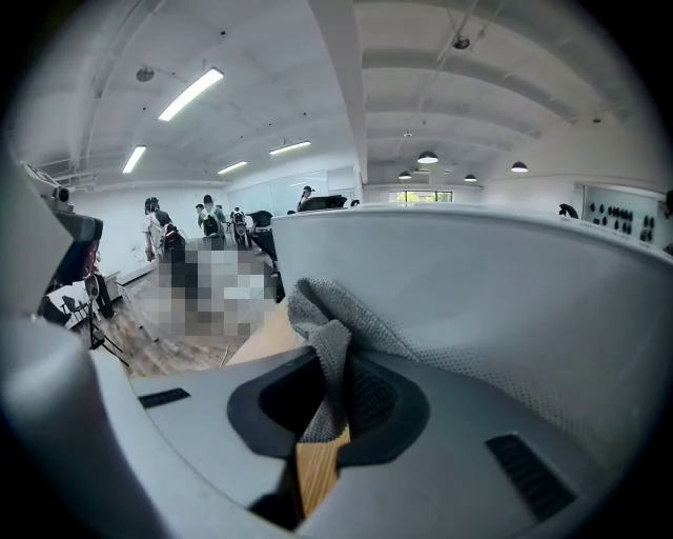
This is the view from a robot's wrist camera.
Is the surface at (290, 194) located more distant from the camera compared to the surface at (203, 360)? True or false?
true
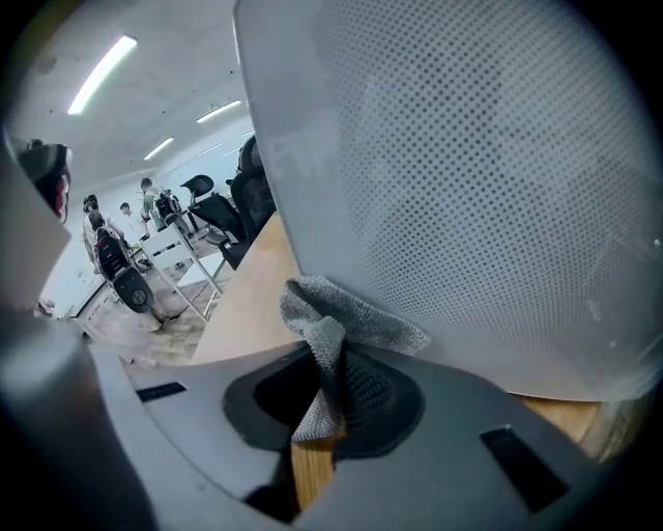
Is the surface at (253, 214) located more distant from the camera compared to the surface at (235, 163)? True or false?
false
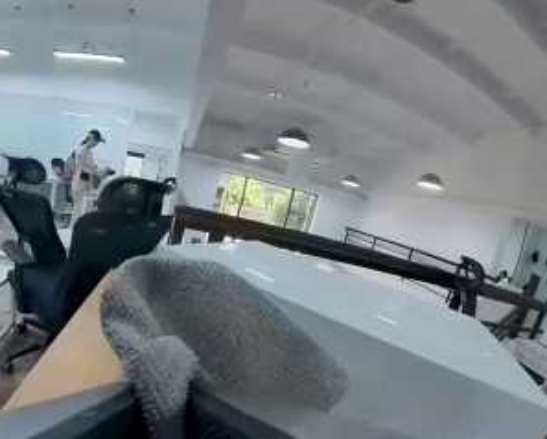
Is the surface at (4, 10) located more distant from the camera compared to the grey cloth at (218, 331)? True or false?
true
